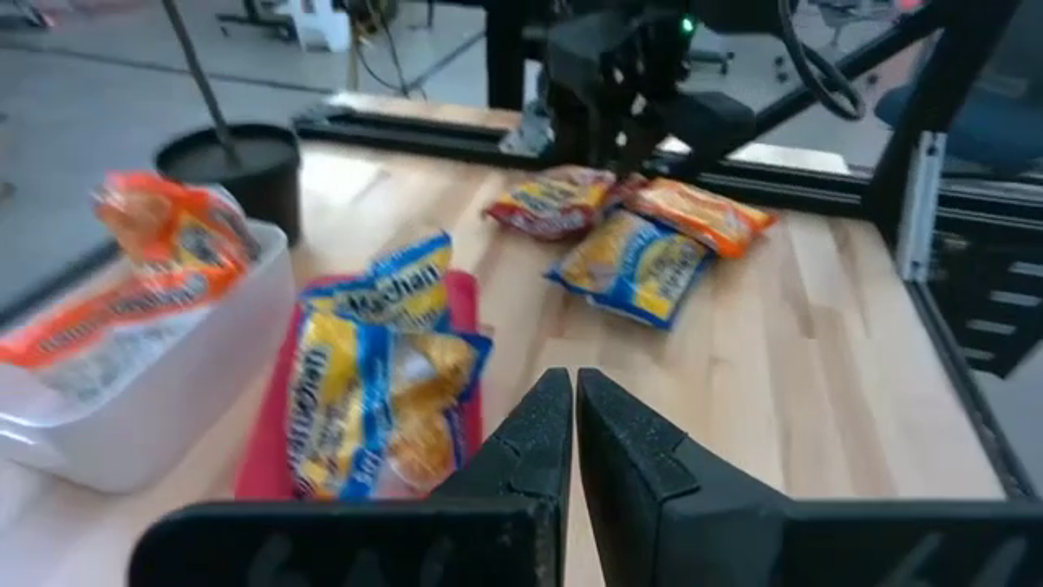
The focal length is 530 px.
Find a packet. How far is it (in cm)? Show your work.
Location: (636, 263)
Edges: (586, 240), (682, 294)
Span in pixels = √((682 − 586)² + (294 − 240)²) = 110 px
True span ≈ 10.0 cm
Distance from the camera = focal length × true span ÷ span in pixels = 530 × 10.0 ÷ 110 = 48.2 cm
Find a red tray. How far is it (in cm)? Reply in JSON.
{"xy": [263, 480], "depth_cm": 27.7}
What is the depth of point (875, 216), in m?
0.609
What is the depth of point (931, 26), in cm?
50.0
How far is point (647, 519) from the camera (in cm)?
6.2
